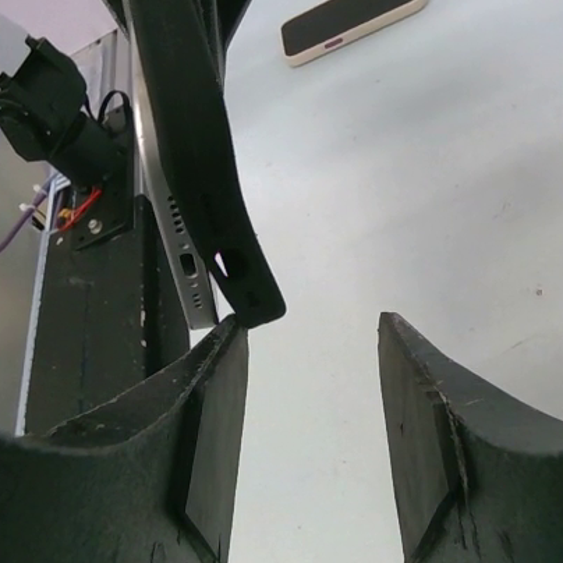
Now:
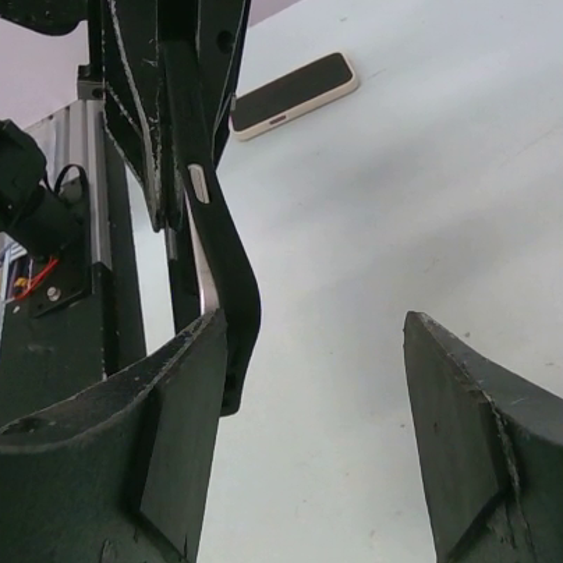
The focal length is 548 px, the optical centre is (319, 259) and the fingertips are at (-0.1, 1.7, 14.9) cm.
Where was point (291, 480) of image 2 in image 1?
[333, 437]
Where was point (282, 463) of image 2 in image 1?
[323, 418]
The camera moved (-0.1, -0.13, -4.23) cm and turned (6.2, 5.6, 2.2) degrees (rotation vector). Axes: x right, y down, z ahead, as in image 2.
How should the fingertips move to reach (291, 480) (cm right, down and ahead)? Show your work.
Match in image 1: (333, 437)
Lens distortion: small
Corrected for the turn = (333, 437) rotated by (-6.2, -5.6, -2.2) degrees = (287, 506)
Disparity in y = 506 − 480 = 26 px
Pixels from centre = 506 − 259 = 247 px
Depth = (focal length × move down − pixels from centre × move ahead) ÷ disparity = (548 × (-0.13) − 247 × (-4.23)) ÷ 26 = (-71.24 − (-1044.81)) ÷ 26 = 973.57 ÷ 26 = 37.4 cm
Right of the camera = (x − centre x) × depth ÷ focal length = (291 − 319) × 37.4 ÷ 548 = -1.9 cm
Down from the camera = (y − centre y) × depth ÷ focal length = (480 − 259) × 37.4 ÷ 548 = 15.1 cm
From the fingertips = (right, down, depth) − fingertips = (-1.9, 15.1, 37.4) − (-0.1, 1.7, 14.9) = (-1.8, 13.4, 22.5) cm
If I closed now, would that point be between the fingertips? no
